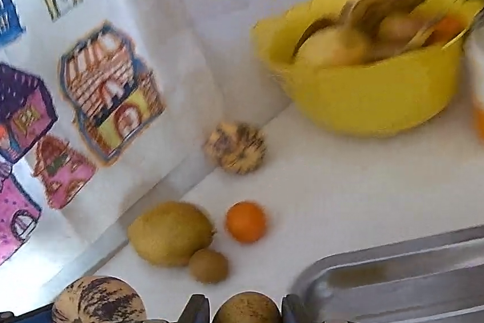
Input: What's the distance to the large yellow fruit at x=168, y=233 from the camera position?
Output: 0.323 m
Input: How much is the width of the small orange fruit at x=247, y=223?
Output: 0.033 m
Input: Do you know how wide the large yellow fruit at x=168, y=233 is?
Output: 0.060 m
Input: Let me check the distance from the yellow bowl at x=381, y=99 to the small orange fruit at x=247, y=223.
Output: 0.147 m
